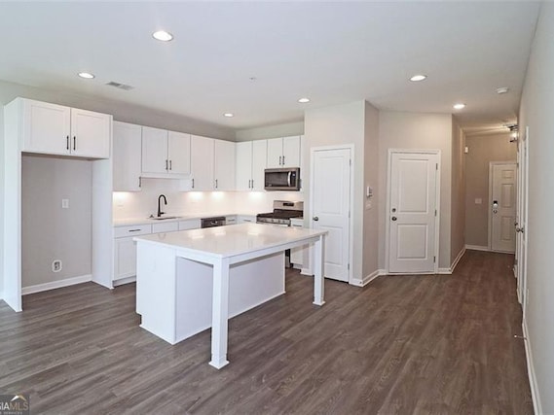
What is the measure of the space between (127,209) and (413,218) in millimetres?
4449

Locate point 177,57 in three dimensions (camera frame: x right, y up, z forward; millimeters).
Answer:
(-934, 1412, 3076)

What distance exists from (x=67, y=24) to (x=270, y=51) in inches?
62.4

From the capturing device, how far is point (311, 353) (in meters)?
2.68

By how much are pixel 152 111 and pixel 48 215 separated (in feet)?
6.96

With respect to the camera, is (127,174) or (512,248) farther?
(512,248)

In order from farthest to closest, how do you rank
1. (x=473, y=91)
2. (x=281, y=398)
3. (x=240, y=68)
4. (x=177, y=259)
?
(x=473, y=91), (x=240, y=68), (x=177, y=259), (x=281, y=398)

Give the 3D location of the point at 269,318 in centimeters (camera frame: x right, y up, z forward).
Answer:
(-8, -115, 337)

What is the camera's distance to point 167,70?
340 centimetres

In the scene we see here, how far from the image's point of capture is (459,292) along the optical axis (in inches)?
169

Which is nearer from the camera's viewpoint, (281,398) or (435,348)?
(281,398)

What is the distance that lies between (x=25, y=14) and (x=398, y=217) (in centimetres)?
489

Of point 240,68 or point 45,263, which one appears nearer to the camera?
point 240,68

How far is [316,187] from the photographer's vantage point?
16.2 feet

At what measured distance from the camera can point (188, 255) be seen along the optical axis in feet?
8.55

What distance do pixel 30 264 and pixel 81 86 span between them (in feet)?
7.56

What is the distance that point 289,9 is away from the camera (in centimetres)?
224

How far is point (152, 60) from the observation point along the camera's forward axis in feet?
10.3

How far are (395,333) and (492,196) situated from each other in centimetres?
561

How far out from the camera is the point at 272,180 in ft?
18.7

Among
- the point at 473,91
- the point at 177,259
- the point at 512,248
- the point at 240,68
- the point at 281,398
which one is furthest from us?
the point at 512,248

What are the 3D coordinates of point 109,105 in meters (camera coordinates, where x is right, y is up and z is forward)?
(-2.42, 1.48, 4.74)

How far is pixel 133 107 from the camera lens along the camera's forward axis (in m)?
4.94
